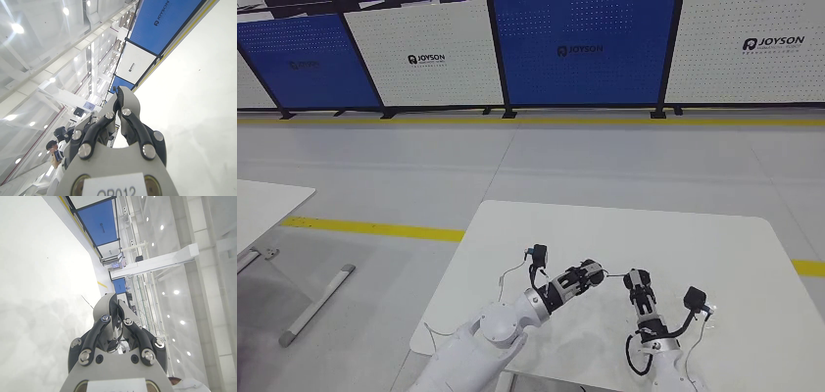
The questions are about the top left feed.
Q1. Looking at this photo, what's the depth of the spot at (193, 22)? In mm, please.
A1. 1469 mm

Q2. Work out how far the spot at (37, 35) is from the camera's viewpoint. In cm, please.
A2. 450.3 cm

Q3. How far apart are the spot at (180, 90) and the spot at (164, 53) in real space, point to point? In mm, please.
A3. 2352 mm

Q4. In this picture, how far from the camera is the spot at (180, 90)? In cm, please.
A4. 22.3 cm

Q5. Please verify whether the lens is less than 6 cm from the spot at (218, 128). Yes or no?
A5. no

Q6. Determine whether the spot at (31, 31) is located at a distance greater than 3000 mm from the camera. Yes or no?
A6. yes

